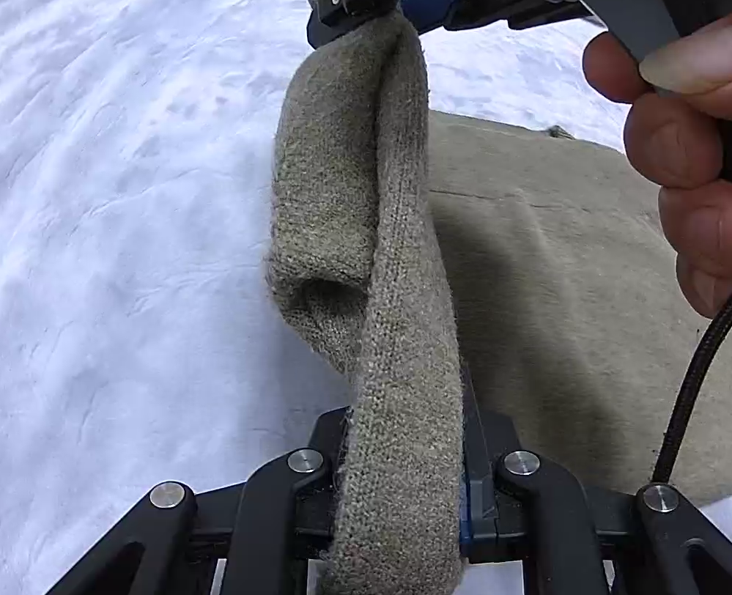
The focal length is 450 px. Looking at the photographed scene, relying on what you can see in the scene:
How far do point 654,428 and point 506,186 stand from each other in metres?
0.184

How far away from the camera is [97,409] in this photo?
0.557 ft

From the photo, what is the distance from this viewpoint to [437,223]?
260 millimetres

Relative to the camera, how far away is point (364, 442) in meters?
0.077

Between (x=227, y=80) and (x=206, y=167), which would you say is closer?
(x=206, y=167)

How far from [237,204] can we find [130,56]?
183 mm

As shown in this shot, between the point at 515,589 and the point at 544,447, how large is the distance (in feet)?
0.224

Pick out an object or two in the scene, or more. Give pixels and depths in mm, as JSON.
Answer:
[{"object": "garment", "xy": [594, 286], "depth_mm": 248}]

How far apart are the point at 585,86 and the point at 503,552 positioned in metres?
0.474

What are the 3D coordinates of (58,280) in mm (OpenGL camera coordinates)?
(-162, 5, -197)

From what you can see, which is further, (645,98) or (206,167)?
(206,167)

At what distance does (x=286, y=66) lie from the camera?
0.325 meters

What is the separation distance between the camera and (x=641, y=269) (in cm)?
26.6

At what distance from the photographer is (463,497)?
7.3 cm

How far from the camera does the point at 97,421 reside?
0.167 meters

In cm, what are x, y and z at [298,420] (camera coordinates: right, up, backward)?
(-2.9, -5.3, -18.8)

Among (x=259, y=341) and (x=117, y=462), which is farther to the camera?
(x=259, y=341)

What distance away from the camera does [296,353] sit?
20.5 cm
